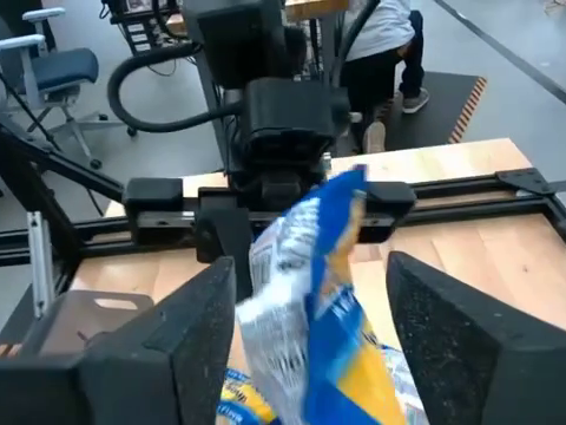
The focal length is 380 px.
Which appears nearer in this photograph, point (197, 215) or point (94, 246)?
point (197, 215)

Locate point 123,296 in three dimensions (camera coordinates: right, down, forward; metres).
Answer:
(-0.194, 0.102, 0.454)

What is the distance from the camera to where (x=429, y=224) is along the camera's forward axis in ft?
1.907

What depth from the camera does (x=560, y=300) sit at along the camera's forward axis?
46.2cm

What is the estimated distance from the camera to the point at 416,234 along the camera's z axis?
570 millimetres

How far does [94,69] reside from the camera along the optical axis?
221.0cm

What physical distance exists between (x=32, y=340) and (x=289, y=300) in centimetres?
51.1

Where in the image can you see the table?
(449, 269)

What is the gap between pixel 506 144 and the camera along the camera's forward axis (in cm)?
69.8

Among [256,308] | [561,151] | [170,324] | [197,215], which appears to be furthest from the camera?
[561,151]

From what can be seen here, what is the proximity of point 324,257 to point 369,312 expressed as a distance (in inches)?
15.26

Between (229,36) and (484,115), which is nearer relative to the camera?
(229,36)

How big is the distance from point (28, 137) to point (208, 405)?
532mm

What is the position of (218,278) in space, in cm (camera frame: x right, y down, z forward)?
(-1.5, 1.5, 8.8)

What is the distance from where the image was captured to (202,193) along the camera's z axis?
23.6 centimetres

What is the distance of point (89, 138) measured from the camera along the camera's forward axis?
2.539 metres

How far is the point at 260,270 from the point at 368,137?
203.1cm

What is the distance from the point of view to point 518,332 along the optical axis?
6.5 centimetres
